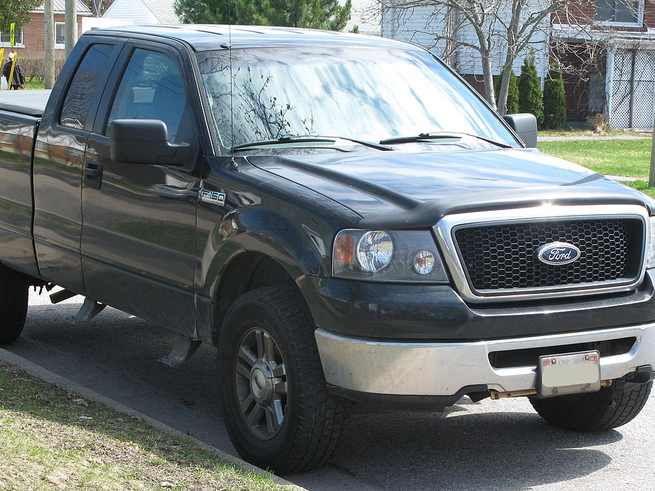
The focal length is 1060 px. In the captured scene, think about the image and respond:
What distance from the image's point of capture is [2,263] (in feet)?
22.6

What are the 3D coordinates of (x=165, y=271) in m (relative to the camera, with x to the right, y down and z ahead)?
(-0.81, 0.13, 5.33)

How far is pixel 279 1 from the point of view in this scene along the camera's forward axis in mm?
32481

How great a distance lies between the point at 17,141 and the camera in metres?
6.58

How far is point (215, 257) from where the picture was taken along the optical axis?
492 centimetres

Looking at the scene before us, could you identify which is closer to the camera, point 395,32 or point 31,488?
point 31,488

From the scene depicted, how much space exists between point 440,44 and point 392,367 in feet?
108

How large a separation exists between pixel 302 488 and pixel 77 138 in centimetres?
271

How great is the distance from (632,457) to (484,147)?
1.71 metres

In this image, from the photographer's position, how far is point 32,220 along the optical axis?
6465 mm

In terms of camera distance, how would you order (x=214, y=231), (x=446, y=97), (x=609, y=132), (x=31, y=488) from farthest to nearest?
(x=609, y=132) → (x=446, y=97) → (x=214, y=231) → (x=31, y=488)

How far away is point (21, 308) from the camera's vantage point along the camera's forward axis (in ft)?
22.9

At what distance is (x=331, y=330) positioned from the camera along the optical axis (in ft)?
14.0

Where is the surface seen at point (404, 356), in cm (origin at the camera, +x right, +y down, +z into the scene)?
(30, 43, 418)

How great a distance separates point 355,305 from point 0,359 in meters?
2.92

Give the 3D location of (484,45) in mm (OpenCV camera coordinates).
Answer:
(3342, -4258, 22727)

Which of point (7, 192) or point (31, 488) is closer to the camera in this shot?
point (31, 488)

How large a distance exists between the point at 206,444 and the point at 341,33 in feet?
8.87

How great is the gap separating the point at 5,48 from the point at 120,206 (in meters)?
60.4

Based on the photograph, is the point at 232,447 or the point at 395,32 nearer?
the point at 232,447

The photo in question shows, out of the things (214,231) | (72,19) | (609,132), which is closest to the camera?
(214,231)

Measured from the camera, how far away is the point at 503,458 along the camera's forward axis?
5.03 meters

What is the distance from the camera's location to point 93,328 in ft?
25.9
